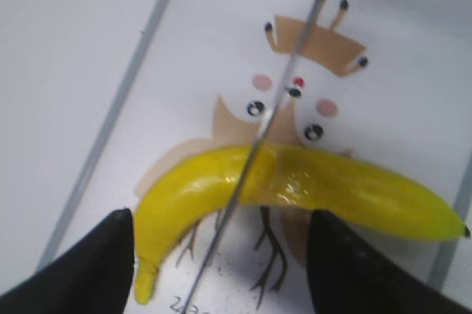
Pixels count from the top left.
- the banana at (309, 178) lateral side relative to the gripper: Right.
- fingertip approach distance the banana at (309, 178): 10.0 cm.
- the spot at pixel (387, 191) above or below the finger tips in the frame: Above.
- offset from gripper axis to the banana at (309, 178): Right 5.1 cm, then down 2.9 cm.
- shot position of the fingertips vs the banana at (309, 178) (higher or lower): Lower.
